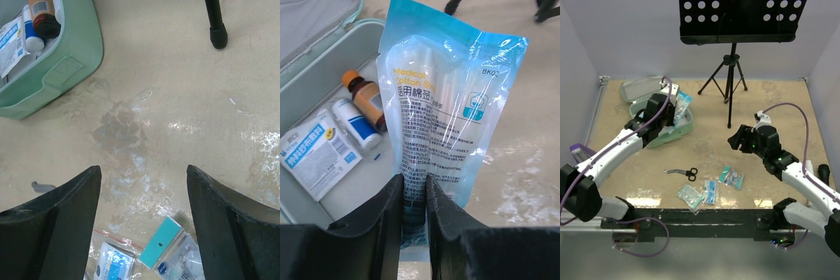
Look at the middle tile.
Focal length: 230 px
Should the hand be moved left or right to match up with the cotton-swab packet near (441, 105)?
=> Right.
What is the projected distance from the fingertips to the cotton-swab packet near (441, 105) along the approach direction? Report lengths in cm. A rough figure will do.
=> ~3cm.
